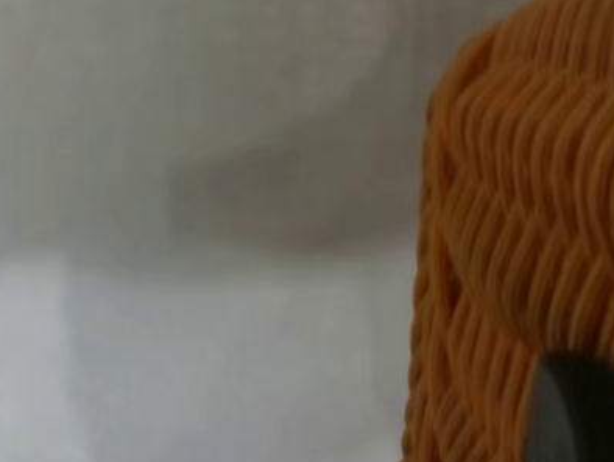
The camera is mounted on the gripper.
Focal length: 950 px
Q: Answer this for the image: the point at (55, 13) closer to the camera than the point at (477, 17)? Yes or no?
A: Yes.
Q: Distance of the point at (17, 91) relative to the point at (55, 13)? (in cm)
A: 1.7 cm.
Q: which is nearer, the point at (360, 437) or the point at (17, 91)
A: The point at (17, 91).
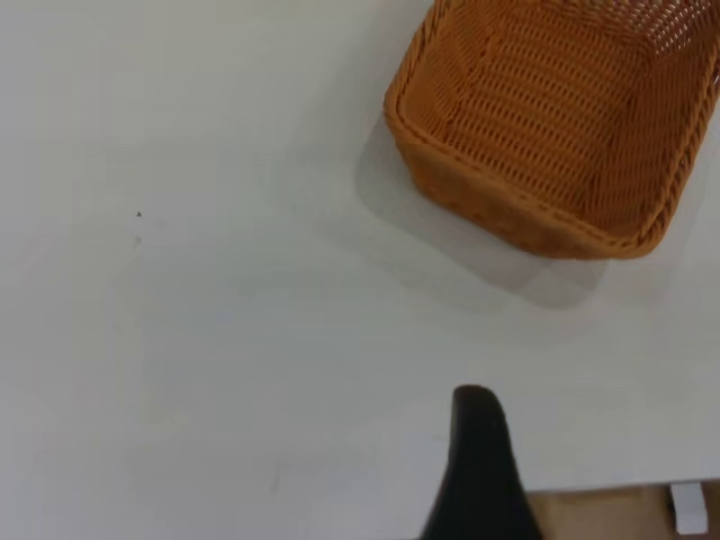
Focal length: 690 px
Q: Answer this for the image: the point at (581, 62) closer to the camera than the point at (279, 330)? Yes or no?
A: No.
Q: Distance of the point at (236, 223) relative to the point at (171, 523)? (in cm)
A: 20.1 cm.
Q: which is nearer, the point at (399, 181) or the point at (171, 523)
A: The point at (171, 523).
